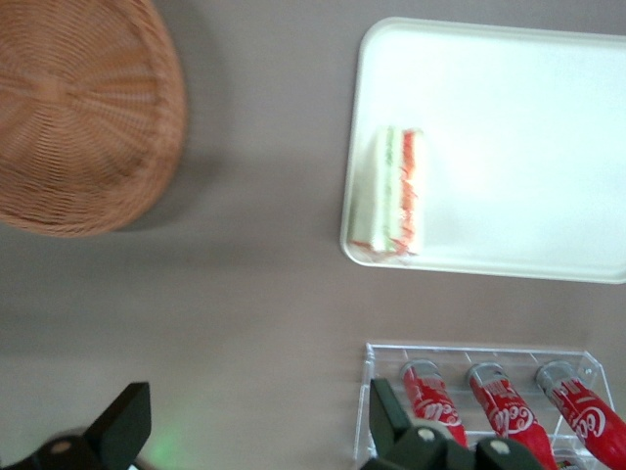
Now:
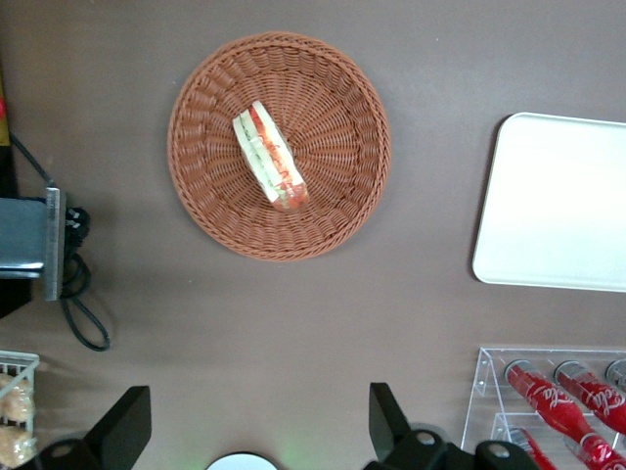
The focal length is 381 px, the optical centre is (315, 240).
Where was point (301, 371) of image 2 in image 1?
[148, 366]
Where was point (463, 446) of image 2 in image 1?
[356, 454]
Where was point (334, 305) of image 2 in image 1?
[172, 289]
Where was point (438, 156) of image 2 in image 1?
[281, 91]
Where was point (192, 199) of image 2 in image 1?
out of view
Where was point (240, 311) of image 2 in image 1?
[61, 297]
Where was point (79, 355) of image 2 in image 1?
out of view
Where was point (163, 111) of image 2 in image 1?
out of view
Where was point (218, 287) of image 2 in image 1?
[28, 268]
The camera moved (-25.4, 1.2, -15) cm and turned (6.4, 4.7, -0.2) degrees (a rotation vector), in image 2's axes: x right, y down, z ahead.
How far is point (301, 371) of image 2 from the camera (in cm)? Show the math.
In image 1: (148, 366)
Lens distortion: small
With the camera's turn undone = (148, 366) rotated by (-6.4, -4.7, 0.2) degrees = (100, 421)
Parallax in x = 100 − 301 = -201 px
Pixels from centre = 100 − 315 = -215 px
Depth = (focal length × move right − pixels from centre × move ahead) / parallax = (381 × (-25.4) − (-215) × (-15)) / (-201) = (-9677.4 − 3225) / (-201) = -12902.4 / (-201) = 64.2 cm
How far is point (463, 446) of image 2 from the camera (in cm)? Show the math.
In image 1: (356, 454)
Lens distortion: small
With the camera's turn undone = (356, 454) rotated by (-6.4, -4.7, 0.2) degrees = (326, 513)
Parallax in x = 326 − 463 = -137 px
Pixels from centre = 326 − 315 = 11 px
Depth = (focal length × move right − pixels from centre × move ahead) / parallax = (381 × (-25.4) − 11 × (-15)) / (-137) = (-9677.4 − (-165)) / (-137) = -9512.4 / (-137) = 69.4 cm
